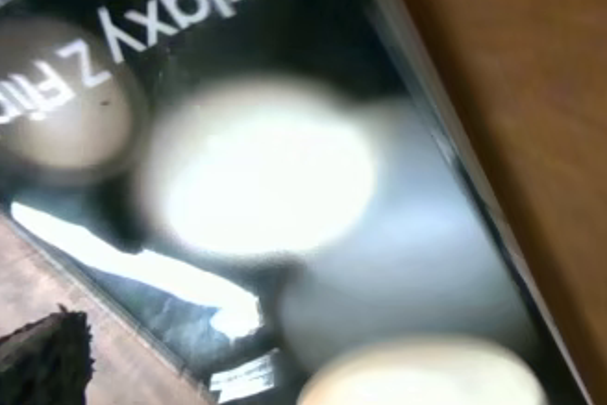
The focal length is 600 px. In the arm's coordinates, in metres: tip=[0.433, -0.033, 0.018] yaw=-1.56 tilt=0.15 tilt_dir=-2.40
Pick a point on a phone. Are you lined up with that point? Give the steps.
Phone: at (169, 84)
Spot straight below the gripper: (362, 261)
Gap right in the picture ≈ -0.030 m
Gap up in the picture ≈ 0.038 m
Picture right, in the arm's axes = (cos(yaw), sin(yaw)) = (cos(-1.56), sin(-1.56)) = (0.011, -1.000)
Picture up, in the arm's axes = (-sin(yaw), cos(yaw)) = (1.000, 0.011)
Move = gap right × picture right + gap up × picture up = -0.030 × (0.011, -1.000) + 0.038 × (1.000, 0.011) = (0.038, 0.030) m
Goal = tip + move = (0.433, -0.033) + (0.038, 0.030) = (0.471, -0.003) m
Distance to move = √(0.038² + 0.030²) = 0.048 m
Lined up (within 0.02 m)? 0.048 ≥ 0.02, so no
